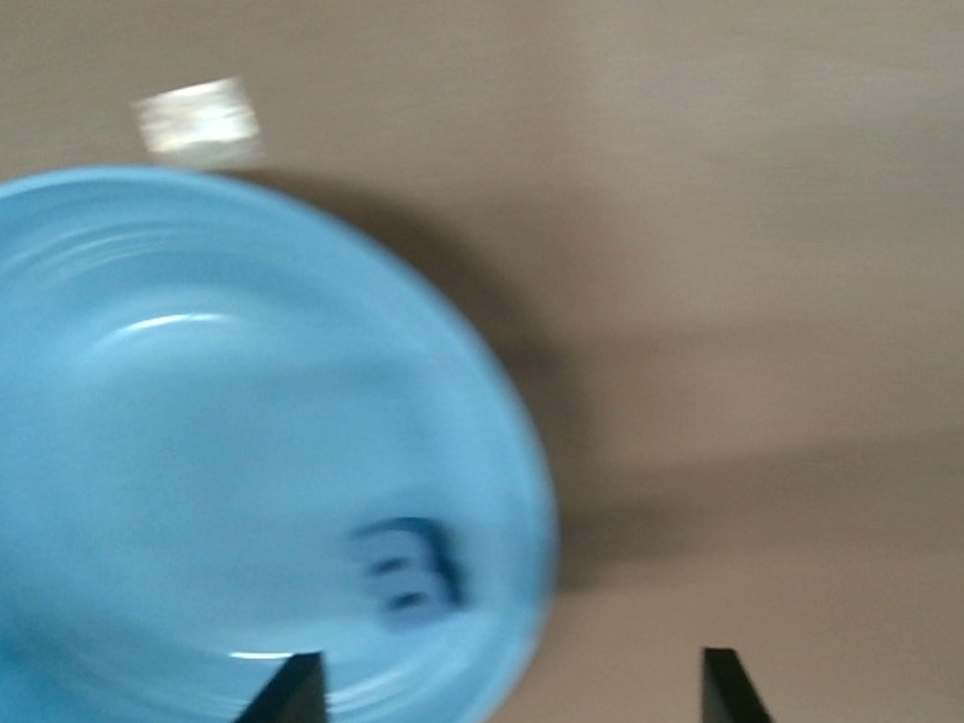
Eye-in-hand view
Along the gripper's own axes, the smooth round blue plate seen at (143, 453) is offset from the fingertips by 114 mm to the left, 44 mm up and 45 mm forward.
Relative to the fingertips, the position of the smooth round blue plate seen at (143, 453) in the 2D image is higher.
